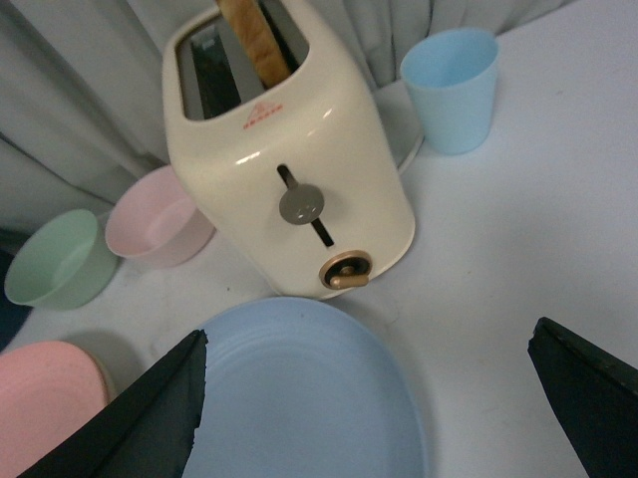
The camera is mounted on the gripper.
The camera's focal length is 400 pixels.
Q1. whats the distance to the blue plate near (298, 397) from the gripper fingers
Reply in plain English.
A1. Straight-line range from the fingertips to the blue plate near (298, 397): 8.0 inches.

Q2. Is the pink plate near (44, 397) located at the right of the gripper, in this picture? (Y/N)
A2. N

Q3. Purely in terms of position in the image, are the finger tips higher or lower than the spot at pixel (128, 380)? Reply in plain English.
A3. The finger tips are higher in the image.

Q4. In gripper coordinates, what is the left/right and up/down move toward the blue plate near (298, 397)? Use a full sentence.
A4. Aligning the claw with the blue plate near (298, 397) in gripper coordinates takes 0.9 inches left and 6.5 inches down.

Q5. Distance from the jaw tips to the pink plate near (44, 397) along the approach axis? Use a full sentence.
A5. Measured along the approach axis, the fingertips are short of the pink plate near (44, 397) by 6.5 inches.

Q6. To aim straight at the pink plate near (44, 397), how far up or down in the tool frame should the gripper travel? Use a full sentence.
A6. In the wrist view, the vertical jog that puts the tool tip in line with the pink plate near (44, 397) is 9.2 inches down.

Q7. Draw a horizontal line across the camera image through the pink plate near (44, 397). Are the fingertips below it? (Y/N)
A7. N.

